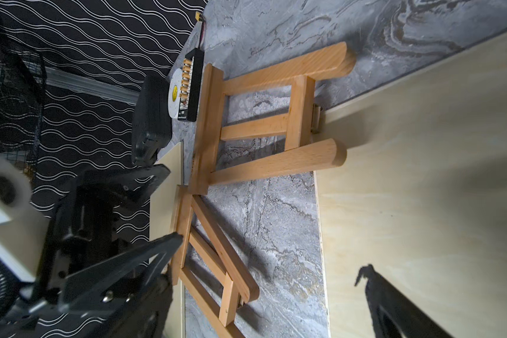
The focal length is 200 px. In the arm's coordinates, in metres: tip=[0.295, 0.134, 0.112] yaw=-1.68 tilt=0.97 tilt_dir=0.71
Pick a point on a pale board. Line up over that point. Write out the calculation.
Pale board: pixel (441, 201)
Where the gripper would land: (360, 250)
Gap right in the image ≈ 0.054 m
Gap up in the image ≈ 0.038 m
Image right, in the arm's axes = (cos(yaw), sin(yaw)) = (cos(-1.68), sin(-1.68)) = (-0.109, -0.994)
Image up, in the arm's axes = (-sin(yaw), cos(yaw)) = (0.994, -0.109)
Move = gap right × image right + gap up × image up = 0.054 × (-0.109, -0.994) + 0.038 × (0.994, -0.109) = (0.032, -0.058) m
New position = tip + move = (0.295, 0.134) + (0.032, -0.058) = (0.327, 0.076) m
Length of the move = √(0.032² + (-0.058)²) = 0.066 m
Lined up before the move (within 0.02 m)? 0.066 ≥ 0.02, so no
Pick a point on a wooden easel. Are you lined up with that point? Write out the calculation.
Wooden easel: pixel (328, 63)
Where the gripper would land: (360, 250)
Gap right in the image ≈ -0.004 m
Gap up in the image ≈ 0.141 m
Image right, in the arm's axes = (cos(yaw), sin(yaw)) = (cos(-1.68), sin(-1.68)) = (-0.109, -0.994)
Image up, in the arm's axes = (-sin(yaw), cos(yaw)) = (0.994, -0.109)
Move = gap right × image right + gap up × image up = -0.004 × (-0.109, -0.994) + 0.141 × (0.994, -0.109) = (0.141, -0.011) m
New position = tip + move = (0.295, 0.134) + (0.141, -0.011) = (0.436, 0.123) m
Length of the move = √(0.141² + (-0.011)²) = 0.141 m
Lined up (within 0.02 m)? 0.141 ≥ 0.02, so no
